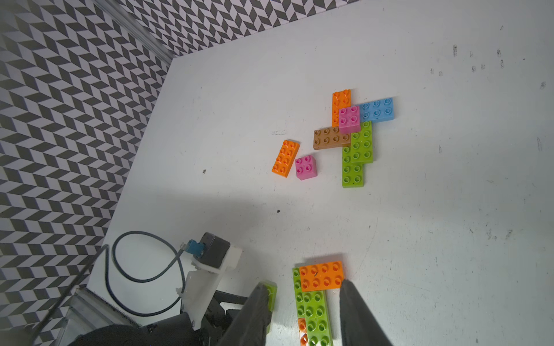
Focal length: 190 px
Input: Distance between the loose orange brick located at x=285, y=158 and the loose pink square located at x=305, y=167 please
(Unit: cm)
Output: around 4.9 centimetres
Input: Any idea how wide the loose pink square located at x=305, y=167 is in cm?
Output: around 3.3 centimetres
Input: What depth would a depth sensor at the camera report for the loose pink square located at x=305, y=167 in cm?
Output: around 31.2 centimetres
Input: How far does the camera sit from the loose orange brick located at x=285, y=158 in cm?
Output: around 34.5 centimetres
